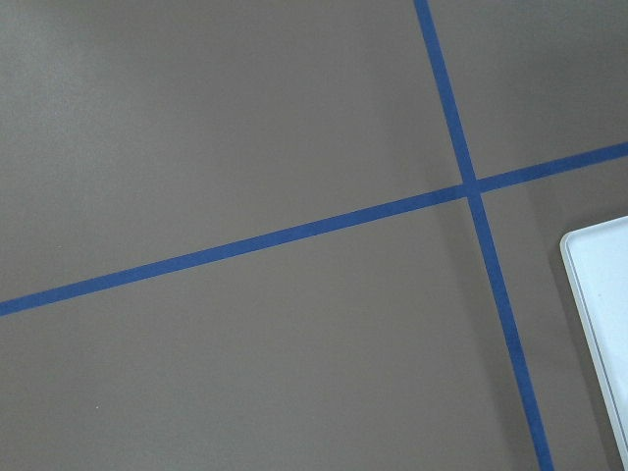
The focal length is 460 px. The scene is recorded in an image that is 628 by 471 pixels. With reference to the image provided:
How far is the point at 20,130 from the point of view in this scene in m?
0.347

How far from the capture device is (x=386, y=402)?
0.330 meters

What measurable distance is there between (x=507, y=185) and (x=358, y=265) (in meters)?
0.123

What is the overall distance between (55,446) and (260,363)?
0.165m

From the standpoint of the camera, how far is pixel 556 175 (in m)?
0.332

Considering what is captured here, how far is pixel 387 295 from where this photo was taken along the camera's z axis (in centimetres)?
33.3

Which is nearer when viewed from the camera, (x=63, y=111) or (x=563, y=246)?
(x=563, y=246)

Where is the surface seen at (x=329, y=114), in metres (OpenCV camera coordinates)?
(0.011, -0.092, 0.339)

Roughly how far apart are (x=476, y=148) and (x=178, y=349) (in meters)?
0.264

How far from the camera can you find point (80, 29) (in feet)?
1.144

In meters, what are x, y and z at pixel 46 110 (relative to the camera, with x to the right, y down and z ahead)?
(-0.204, -0.098, 0.347)

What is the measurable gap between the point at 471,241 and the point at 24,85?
35.8 centimetres

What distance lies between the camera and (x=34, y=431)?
338mm

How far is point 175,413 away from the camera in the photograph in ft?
1.099

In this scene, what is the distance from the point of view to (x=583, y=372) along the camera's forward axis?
32.6 cm

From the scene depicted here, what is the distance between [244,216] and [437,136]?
15.3 cm

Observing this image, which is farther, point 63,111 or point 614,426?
point 63,111

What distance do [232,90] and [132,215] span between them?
0.119 meters

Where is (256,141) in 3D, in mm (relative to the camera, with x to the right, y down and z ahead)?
(-43, -72, 340)

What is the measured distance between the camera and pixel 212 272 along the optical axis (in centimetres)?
33.8
